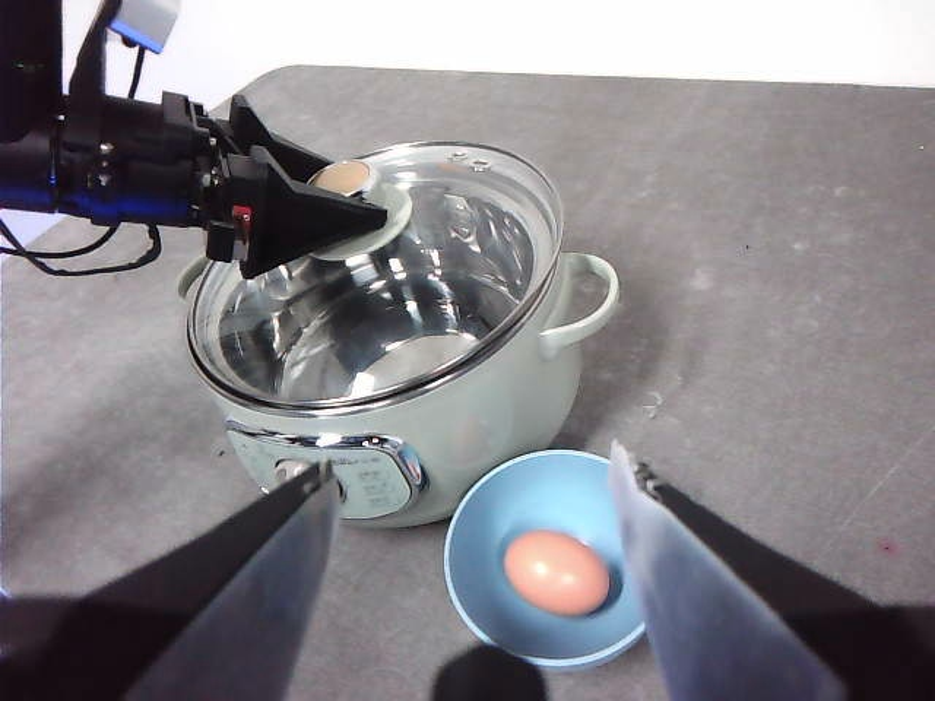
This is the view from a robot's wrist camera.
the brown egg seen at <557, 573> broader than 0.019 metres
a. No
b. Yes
b. Yes
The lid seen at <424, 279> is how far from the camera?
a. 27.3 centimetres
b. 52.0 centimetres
b. 52.0 centimetres
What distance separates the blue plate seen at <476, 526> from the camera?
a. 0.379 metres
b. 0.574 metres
a. 0.379 metres
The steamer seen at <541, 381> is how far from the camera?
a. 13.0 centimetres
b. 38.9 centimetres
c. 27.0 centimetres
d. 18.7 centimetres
b. 38.9 centimetres
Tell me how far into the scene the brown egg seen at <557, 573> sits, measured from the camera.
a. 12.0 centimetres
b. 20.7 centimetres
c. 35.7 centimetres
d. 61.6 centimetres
c. 35.7 centimetres
